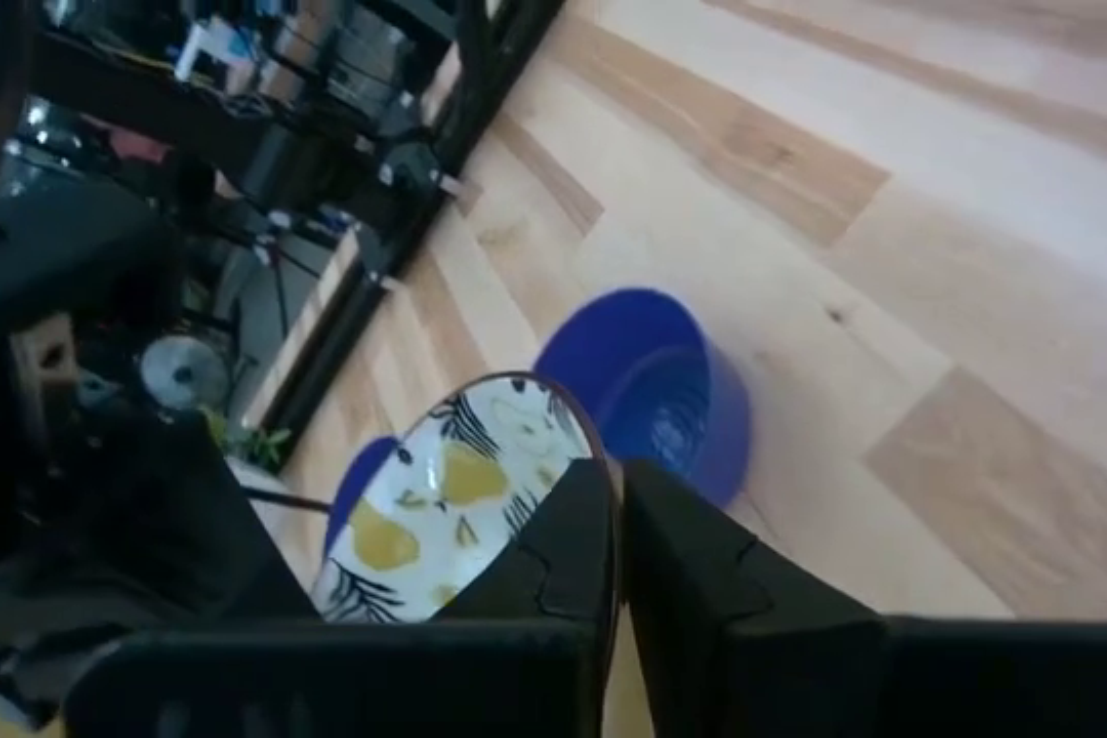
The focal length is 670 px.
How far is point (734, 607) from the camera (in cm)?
6.1
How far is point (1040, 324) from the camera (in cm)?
20.6
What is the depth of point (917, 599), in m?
0.213
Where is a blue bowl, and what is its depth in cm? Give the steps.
Pixel: (630, 355)
Endpoints: (582, 309), (741, 481)
Size in the image = √((741 - 582)² + (481 - 309)²) = 234 px
Real size ≈ 10.5 cm
Depth = focal length · real size / size in the image = 670 · 10.5 / 234 = 30.1 cm
